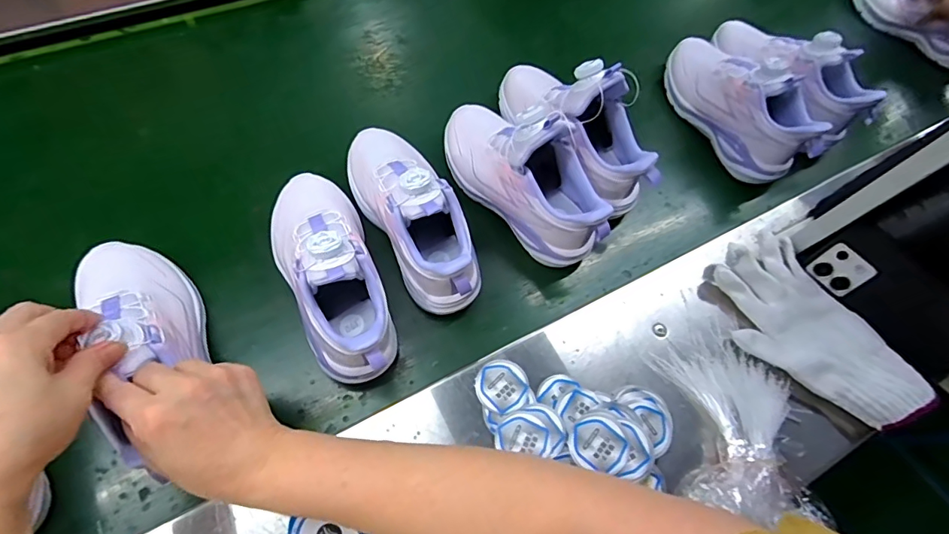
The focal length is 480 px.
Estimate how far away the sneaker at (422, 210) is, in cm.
48.3
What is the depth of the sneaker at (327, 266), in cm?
44.3
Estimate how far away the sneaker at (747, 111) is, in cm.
60.9
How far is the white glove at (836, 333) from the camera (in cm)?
47.9
